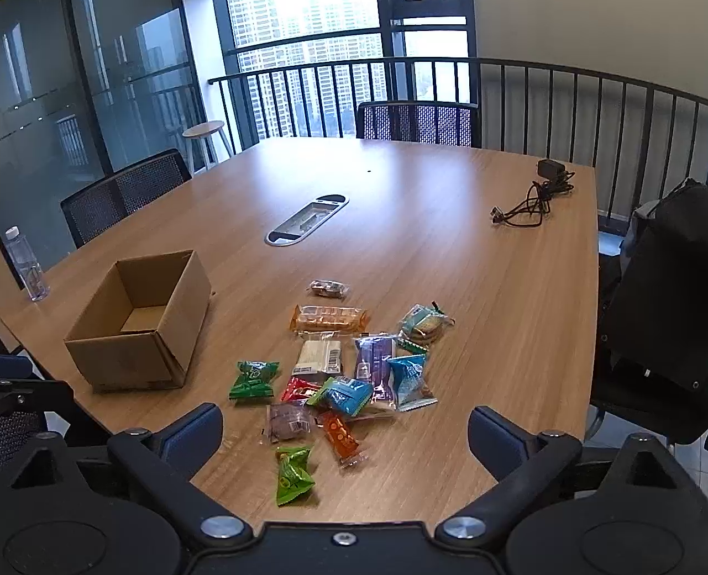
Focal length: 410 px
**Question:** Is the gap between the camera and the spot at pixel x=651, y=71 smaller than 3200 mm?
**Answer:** yes

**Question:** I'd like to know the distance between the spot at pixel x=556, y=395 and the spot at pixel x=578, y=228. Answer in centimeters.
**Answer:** 46.0 cm

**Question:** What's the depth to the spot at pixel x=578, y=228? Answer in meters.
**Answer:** 0.756 m

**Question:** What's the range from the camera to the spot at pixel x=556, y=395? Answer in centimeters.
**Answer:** 43.9 cm

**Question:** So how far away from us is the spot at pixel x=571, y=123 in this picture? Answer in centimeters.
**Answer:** 164.5 cm

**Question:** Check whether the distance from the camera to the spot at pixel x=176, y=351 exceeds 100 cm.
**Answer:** no

